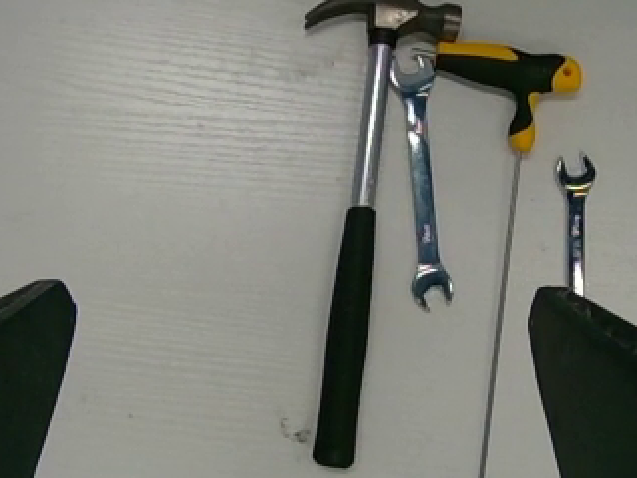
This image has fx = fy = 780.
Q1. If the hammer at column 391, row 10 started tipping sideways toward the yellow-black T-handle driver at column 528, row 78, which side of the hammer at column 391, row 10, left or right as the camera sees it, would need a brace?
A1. right

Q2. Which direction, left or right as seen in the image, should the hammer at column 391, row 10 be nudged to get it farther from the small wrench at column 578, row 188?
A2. left

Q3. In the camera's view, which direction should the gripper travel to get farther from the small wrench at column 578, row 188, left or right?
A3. left

